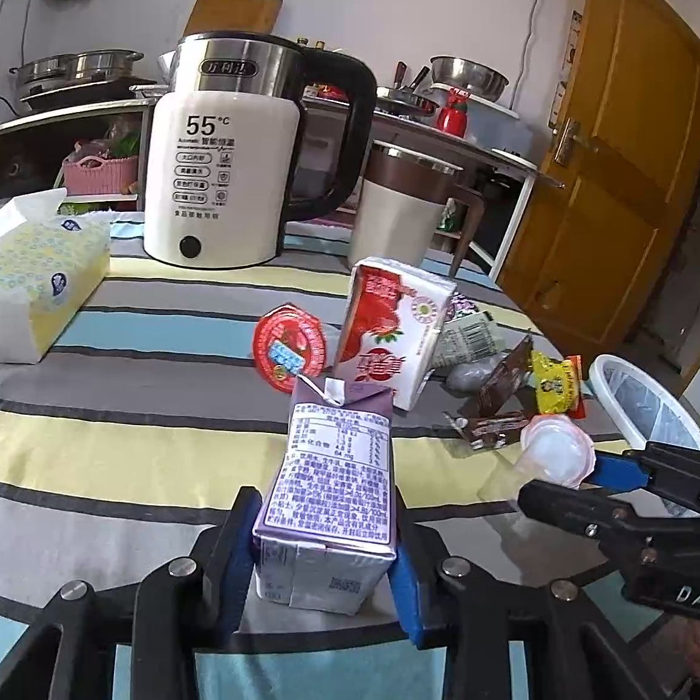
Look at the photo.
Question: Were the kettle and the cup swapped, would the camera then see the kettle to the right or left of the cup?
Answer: Right

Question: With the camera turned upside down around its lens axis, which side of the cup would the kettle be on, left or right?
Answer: Right

